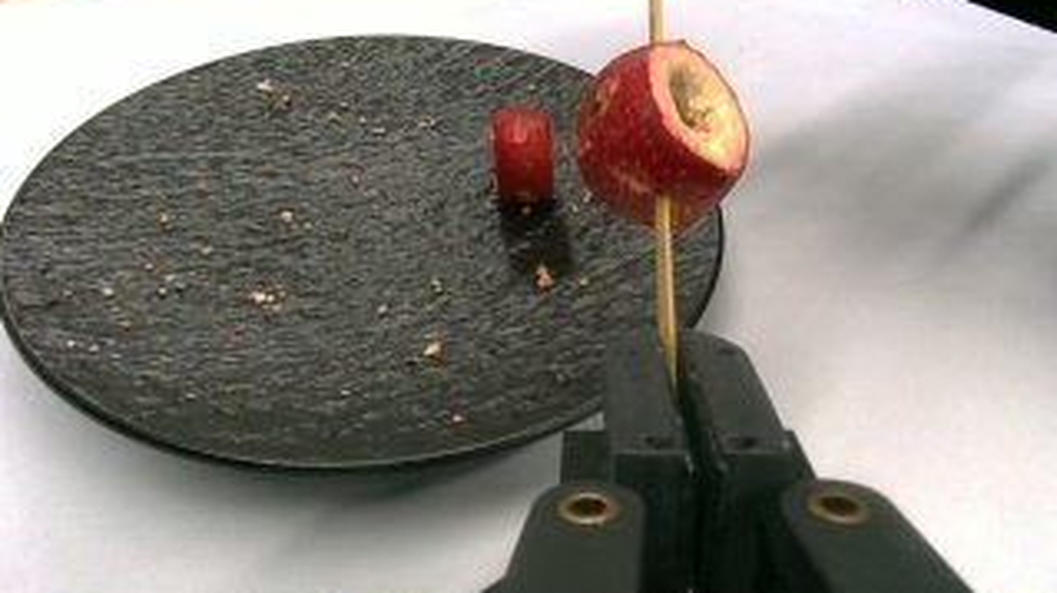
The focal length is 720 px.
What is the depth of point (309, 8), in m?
0.352
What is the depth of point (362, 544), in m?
0.169
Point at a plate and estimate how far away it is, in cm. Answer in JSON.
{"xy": [279, 293], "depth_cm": 20.6}
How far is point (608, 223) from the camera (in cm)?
23.9
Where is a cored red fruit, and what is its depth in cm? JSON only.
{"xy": [664, 127], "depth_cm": 9.8}
